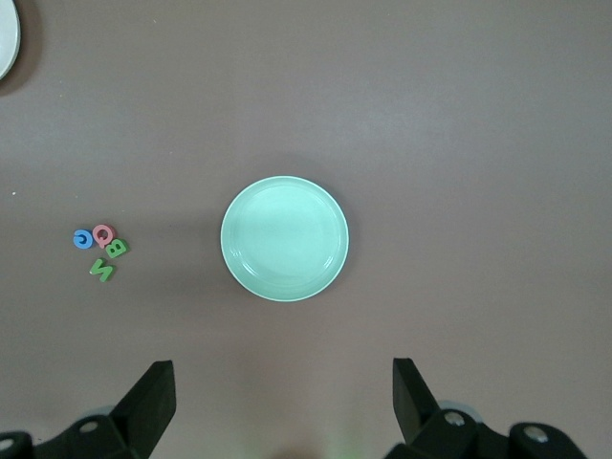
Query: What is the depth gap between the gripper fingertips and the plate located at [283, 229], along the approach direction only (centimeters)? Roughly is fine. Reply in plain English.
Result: Moving straight along its axis, the tool tip reaches the level of the plate located at [283, 229] after 43 cm.
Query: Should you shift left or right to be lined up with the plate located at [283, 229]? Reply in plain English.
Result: In the photo, the plate located at [283, 229] is found to the left of the gripper.
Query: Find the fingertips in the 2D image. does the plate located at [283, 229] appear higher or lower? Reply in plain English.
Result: In the 2D image, the plate located at [283, 229] appears higher than the fingertips.
